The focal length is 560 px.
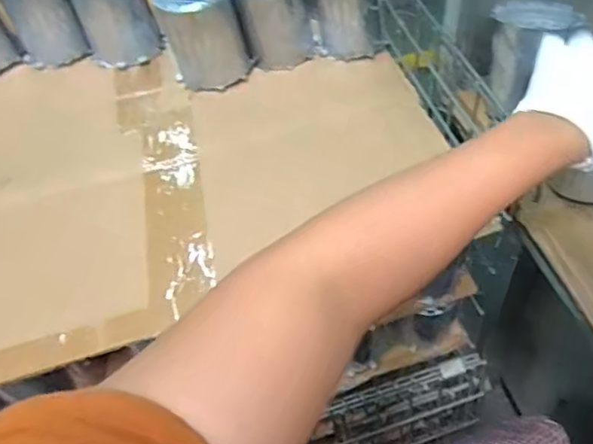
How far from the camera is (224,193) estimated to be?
622 mm

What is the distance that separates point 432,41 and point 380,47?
0.125 m

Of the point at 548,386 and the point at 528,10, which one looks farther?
the point at 548,386

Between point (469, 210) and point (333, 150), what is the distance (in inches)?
13.28

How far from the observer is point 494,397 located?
118.4 centimetres

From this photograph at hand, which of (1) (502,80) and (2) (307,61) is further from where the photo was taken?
(2) (307,61)

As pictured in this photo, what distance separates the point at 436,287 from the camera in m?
0.657

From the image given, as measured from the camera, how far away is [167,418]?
204mm

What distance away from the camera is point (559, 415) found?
0.923 metres

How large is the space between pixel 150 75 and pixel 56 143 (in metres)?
0.154

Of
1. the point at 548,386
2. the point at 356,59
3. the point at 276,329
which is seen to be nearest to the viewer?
the point at 276,329

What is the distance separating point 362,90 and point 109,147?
311mm

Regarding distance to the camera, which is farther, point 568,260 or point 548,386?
point 548,386

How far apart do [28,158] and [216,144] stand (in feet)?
0.663

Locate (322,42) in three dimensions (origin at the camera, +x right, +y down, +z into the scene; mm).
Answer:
(37, -247, 765)

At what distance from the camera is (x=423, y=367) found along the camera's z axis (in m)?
0.785

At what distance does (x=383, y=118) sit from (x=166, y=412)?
53.3cm

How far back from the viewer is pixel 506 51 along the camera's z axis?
564 mm

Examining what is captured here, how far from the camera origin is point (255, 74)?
75.3 cm

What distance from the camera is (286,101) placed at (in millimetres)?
716

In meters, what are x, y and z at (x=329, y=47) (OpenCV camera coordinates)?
(0.046, -0.237, 0.756)

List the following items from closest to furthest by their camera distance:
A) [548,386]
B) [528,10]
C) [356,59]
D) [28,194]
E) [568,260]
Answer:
[568,260]
[528,10]
[28,194]
[356,59]
[548,386]

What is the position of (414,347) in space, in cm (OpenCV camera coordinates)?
(16.0, 16.9, 75.1)
